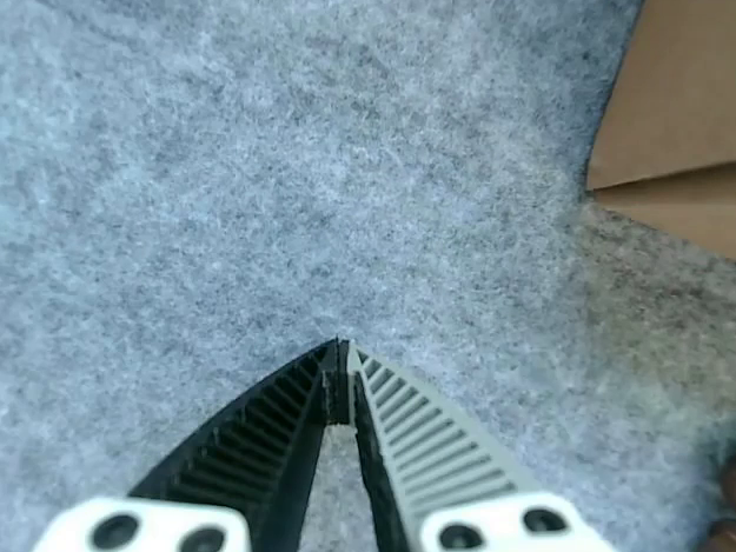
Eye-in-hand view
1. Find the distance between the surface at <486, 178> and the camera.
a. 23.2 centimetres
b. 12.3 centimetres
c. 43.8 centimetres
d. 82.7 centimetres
b
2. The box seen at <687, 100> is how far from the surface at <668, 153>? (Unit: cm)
1.0 centimetres
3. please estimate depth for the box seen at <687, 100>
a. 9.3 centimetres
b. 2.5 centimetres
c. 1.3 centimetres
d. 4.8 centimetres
a
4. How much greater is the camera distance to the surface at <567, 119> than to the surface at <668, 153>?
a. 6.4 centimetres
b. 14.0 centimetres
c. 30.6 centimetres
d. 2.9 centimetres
d
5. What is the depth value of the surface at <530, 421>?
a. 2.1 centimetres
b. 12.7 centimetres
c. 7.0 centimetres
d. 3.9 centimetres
b
